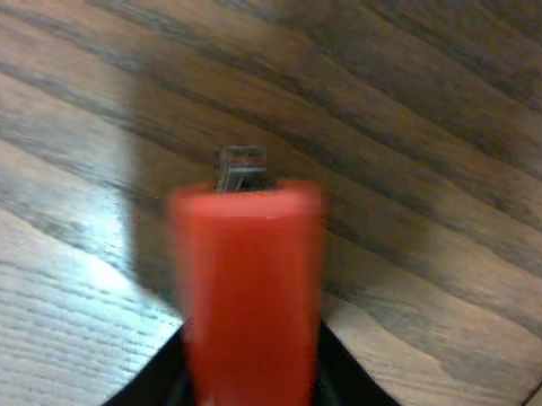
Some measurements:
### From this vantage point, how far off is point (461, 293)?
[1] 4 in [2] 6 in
1

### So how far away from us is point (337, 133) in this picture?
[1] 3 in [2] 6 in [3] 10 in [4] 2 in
1

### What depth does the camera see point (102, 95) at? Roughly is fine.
3 in

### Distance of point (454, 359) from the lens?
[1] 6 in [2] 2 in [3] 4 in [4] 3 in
3

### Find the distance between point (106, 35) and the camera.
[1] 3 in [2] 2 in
1

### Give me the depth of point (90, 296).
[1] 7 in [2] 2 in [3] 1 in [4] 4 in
4

